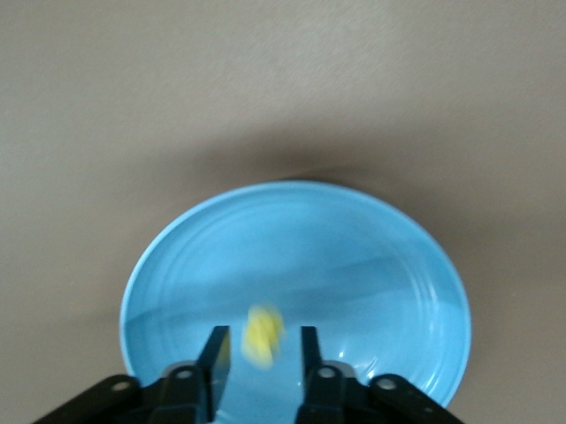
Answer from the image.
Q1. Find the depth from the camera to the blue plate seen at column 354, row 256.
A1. approx. 19.4 centimeters

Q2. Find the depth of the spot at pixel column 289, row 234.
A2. approx. 19.3 centimeters

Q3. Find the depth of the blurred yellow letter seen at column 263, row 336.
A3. approx. 20.8 centimeters

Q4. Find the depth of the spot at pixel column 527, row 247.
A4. approx. 19.6 centimeters

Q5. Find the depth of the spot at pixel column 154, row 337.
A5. approx. 20.4 centimeters

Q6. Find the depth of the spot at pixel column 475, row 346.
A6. approx. 21.7 centimeters

